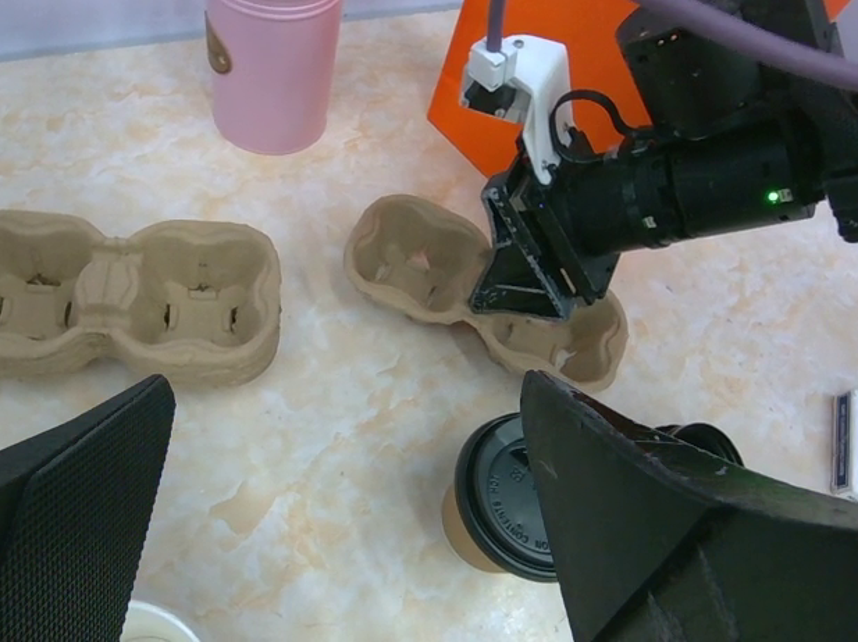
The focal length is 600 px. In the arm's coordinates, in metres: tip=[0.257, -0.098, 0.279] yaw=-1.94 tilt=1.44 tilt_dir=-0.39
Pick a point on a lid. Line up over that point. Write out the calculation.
Lid: pixel (498, 502)
Spot straight below the gripper: (294, 568)
Offset right in the picture: about 0.099 m
Offset up in the picture: about 0.018 m
Picture right, in the arm's axes = (cos(yaw), sin(yaw)) = (cos(-1.94), sin(-1.94)) = (-0.361, -0.933)
Picture up, in the arm's axes = (-sin(yaw), cos(yaw)) = (0.933, -0.361)
Move = offset right * picture right + offset up * picture up = 0.099 * (-0.361, -0.933) + 0.018 * (0.933, -0.361) = (-0.019, -0.099) m
New position = tip + move = (0.257, -0.098) + (-0.019, -0.099) = (0.238, -0.197) m
Length of the move = sqrt((-0.019)^2 + (-0.099)^2) = 0.101 m
Lined up to begin with (within 0.02 m)? 0.101 >= 0.02, so no
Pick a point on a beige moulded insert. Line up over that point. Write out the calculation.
Beige moulded insert: pixel (43, 295)
Spot straight below the gripper: (294, 568)
Offset right in the picture: about -0.180 m
Offset up in the picture: about 0.162 m
Picture right, in the arm's axes = (cos(yaw), sin(yaw)) = (cos(-1.94), sin(-1.94)) = (-0.361, -0.933)
Picture up, in the arm's axes = (-sin(yaw), cos(yaw)) = (0.933, -0.361)
Move = offset right * picture right + offset up * picture up = -0.180 * (-0.361, -0.933) + 0.162 * (0.933, -0.361) = (0.216, 0.109) m
New position = tip + move = (0.257, -0.098) + (0.216, 0.109) = (0.473, 0.011) m
Length of the move = sqrt(0.216^2 + 0.109^2) = 0.242 m
Lined up to begin with (within 0.02 m)? 0.242 >= 0.02, so no
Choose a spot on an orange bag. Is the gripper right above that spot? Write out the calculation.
Orange bag: pixel (563, 10)
Spot straight below the gripper: (294, 568)
Offset right in the picture: about 0.163 m
Offset up in the picture: about 0.338 m
Picture right, in the arm's axes = (cos(yaw), sin(yaw)) = (cos(-1.94), sin(-1.94)) = (-0.361, -0.933)
Picture up, in the arm's axes = (-sin(yaw), cos(yaw)) = (0.933, -0.361)
Move = offset right * picture right + offset up * picture up = 0.163 * (-0.361, -0.933) + 0.338 * (0.933, -0.361) = (0.257, -0.274) m
New position = tip + move = (0.257, -0.098) + (0.257, -0.274) = (0.514, -0.372) m
Length of the move = sqrt(0.257^2 + (-0.274)^2) = 0.376 m
Lined up (within 0.02 m)? 0.376 >= 0.02, so no
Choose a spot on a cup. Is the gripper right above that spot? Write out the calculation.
Cup: pixel (273, 27)
Spot straight below the gripper: (294, 568)
Offset right in the picture: about -0.038 m
Offset up in the picture: about 0.340 m
Picture right, in the arm's axes = (cos(yaw), sin(yaw)) = (cos(-1.94), sin(-1.94)) = (-0.361, -0.933)
Picture up, in the arm's axes = (-sin(yaw), cos(yaw)) = (0.933, -0.361)
Move = offset right * picture right + offset up * picture up = -0.038 * (-0.361, -0.933) + 0.340 * (0.933, -0.361) = (0.331, -0.087) m
New position = tip + move = (0.257, -0.098) + (0.331, -0.087) = (0.588, -0.185) m
Length of the move = sqrt(0.331^2 + (-0.087)^2) = 0.342 m
Lined up (within 0.02 m)? 0.342 >= 0.02, so no
